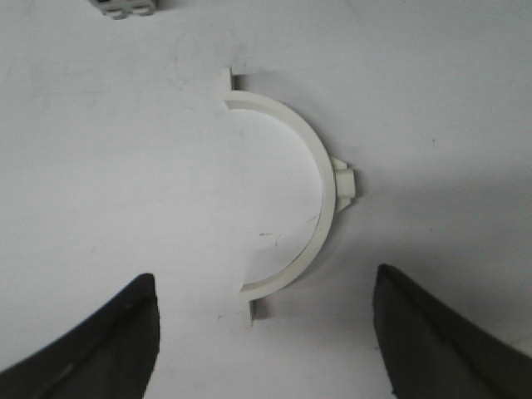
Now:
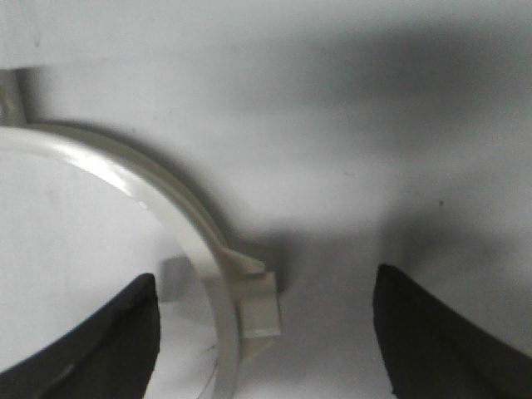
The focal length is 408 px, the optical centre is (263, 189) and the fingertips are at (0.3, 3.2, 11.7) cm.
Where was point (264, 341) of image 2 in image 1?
[346, 199]
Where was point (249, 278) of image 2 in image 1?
[340, 169]
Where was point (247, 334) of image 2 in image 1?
[339, 192]
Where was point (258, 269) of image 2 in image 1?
[344, 167]
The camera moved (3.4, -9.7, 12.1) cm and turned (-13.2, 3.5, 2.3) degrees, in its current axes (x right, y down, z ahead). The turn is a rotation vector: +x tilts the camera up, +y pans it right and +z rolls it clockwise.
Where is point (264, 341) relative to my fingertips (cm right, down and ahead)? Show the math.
Match in image 1: (346, 199)
Lens distortion: small
Without the rotation = (346, 199) rotated by (13.2, -3.5, -2.3) degrees = (320, 101)
Disparity in y = 101 - 341 = -240 px
Pixels from centre = 101 - 189 = -88 px
Depth = (focal length * move down - pixels from centre * move ahead) / disparity = (408 * (-9.7) - (-88) * 12.1) / (-240) = (-3957.6 - (-1064.8)) / (-240) = -2892.8 / (-240) = 12.1 cm
Right of the camera = (x - centre x) * depth / focal length = (264 - 263) * 12.1 / 408 = 0.0 cm
Down from the camera = (y - centre y) * depth / focal length = (341 - 189) * 12.1 / 408 = 4.5 cm
From the fingertips = (right, down, depth) - fingertips = (0.0, 4.5, 12.1) - (0.3, 3.2, 11.7) = (-0.3, 1.3, 0.4) cm
Between the fingers? maybe
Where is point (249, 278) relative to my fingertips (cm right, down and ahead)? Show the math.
Match in image 1: (340, 169)
Lens distortion: small
Without the rotation = (340, 169) rotated by (13.2, -3.5, -2.3) degrees = (314, 70)
Disparity in y = 70 - 278 = -208 px
Pixels from centre = 70 - 189 = -119 px
Depth = (focal length * move down - pixels from centre * move ahead) / disparity = (408 * (-9.7) - (-119) * 12.1) / (-208) = (-3957.6 - (-1439.9)) / (-208) = -2517.7 / (-208) = 12.1 cm
Right of the camera = (x - centre x) * depth / focal length = (249 - 263) * 12.1 / 408 = -0.4 cm
Down from the camera = (y - centre y) * depth / focal length = (278 - 189) * 12.1 / 408 = 2.6 cm
From the fingertips = (right, down, depth) - fingertips = (-0.4, 2.6, 12.1) - (0.3, 3.2, 11.7) = (-0.7, -0.6, 0.4) cm
Between the fingers? maybe
